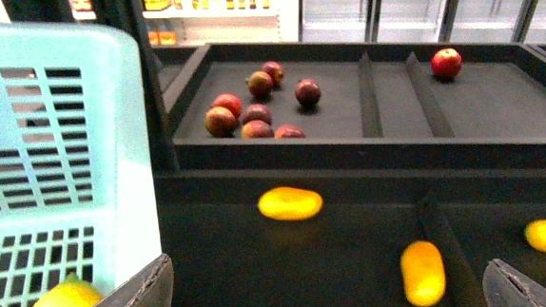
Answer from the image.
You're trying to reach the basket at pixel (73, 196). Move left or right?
left

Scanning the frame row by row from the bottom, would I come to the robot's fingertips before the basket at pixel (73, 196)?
yes

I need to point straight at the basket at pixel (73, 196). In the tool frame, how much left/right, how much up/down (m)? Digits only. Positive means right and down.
(-0.225, 0.121)

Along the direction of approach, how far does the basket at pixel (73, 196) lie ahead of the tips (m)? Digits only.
0.234

